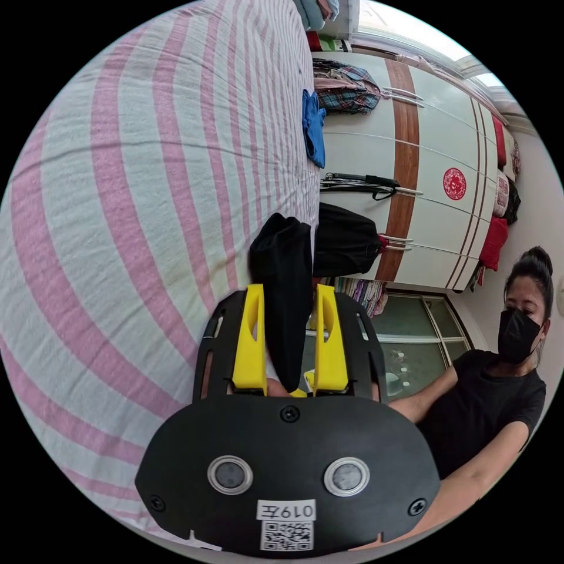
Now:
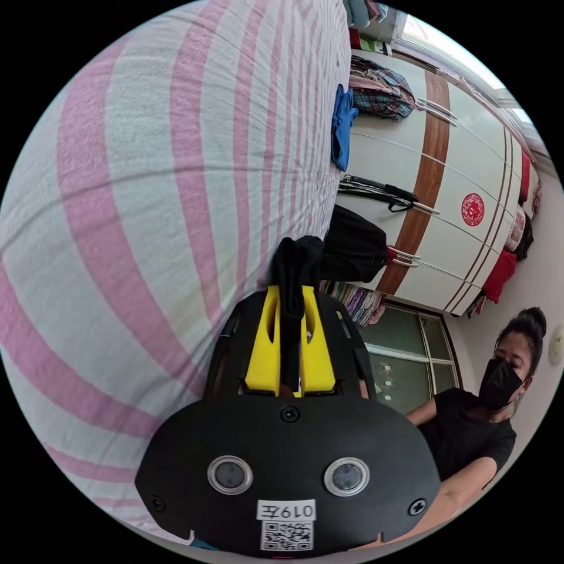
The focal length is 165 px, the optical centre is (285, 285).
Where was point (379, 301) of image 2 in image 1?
[381, 290]
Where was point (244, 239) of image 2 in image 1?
[244, 201]
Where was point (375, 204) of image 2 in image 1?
[359, 196]
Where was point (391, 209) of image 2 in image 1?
[375, 198]
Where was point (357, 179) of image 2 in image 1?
[338, 175]
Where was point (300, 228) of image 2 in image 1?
[288, 211]
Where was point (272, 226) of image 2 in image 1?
[263, 200]
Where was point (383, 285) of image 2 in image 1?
[381, 273]
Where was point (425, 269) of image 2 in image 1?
[419, 251]
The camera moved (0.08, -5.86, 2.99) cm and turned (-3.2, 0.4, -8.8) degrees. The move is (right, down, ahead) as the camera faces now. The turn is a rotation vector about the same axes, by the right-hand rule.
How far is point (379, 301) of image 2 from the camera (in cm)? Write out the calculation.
Match in image 1: (381, 290)
Lens distortion: too large to triangulate
Depth ~ 185.7 cm
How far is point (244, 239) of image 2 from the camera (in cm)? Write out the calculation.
Match in image 1: (244, 201)
Lens distortion: too large to triangulate
Depth ~ 10.1 cm
